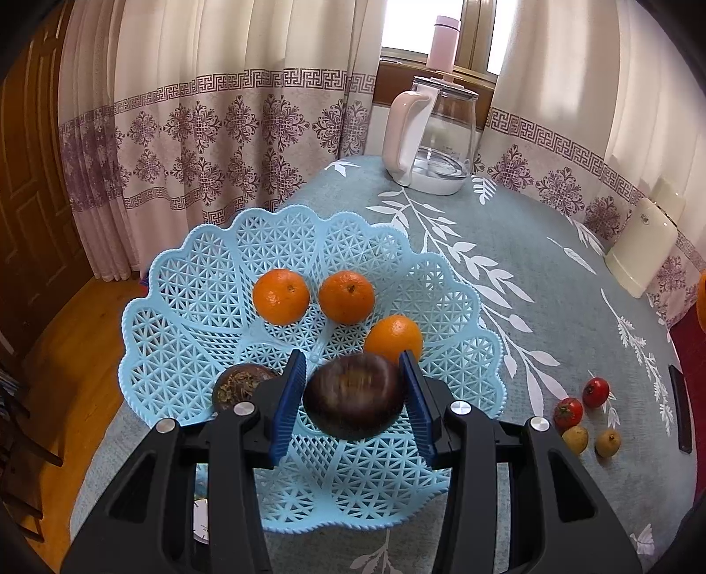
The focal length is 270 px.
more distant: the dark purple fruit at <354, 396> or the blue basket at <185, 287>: The blue basket
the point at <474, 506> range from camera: 4.2 centimeters
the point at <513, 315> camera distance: 23.9 centimeters
